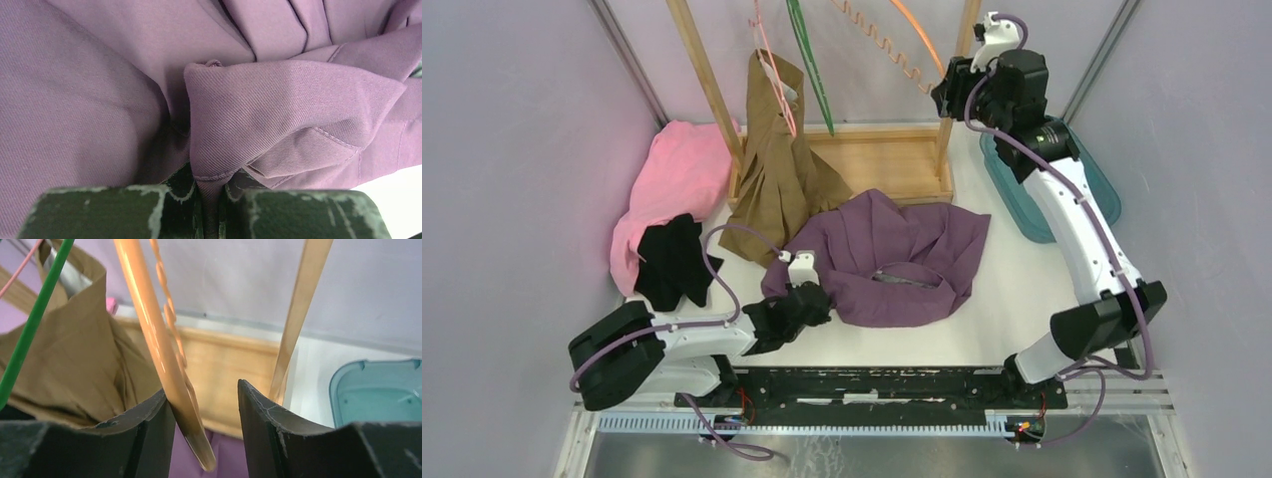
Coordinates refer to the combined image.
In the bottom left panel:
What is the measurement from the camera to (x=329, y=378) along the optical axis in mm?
524

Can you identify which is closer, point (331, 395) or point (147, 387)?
point (331, 395)

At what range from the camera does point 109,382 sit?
43.9 cm

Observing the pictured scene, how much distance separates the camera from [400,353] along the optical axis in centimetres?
53.1

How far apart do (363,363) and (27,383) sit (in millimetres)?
600

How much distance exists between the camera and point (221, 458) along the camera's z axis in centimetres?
47.3

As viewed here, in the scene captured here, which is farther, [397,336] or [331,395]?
[397,336]

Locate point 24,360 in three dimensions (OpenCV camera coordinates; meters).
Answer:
(-0.256, 0.001, 0.295)

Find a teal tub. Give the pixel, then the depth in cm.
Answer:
[378,393], 48.6 cm

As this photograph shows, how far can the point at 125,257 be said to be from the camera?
9.2 centimetres

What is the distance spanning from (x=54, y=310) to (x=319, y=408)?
550 millimetres

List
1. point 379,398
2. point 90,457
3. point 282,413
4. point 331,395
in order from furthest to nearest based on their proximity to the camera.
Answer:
point 379,398, point 331,395, point 282,413, point 90,457

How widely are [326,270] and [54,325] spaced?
0.490m

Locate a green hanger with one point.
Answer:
(35, 316)

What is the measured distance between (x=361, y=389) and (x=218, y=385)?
1.091 ft

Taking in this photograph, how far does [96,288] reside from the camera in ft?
1.235

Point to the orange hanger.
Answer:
[149, 313]

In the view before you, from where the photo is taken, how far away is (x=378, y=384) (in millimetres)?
479

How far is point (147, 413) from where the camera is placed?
87mm

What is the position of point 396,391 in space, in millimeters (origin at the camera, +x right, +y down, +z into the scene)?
(419, 73, 478)
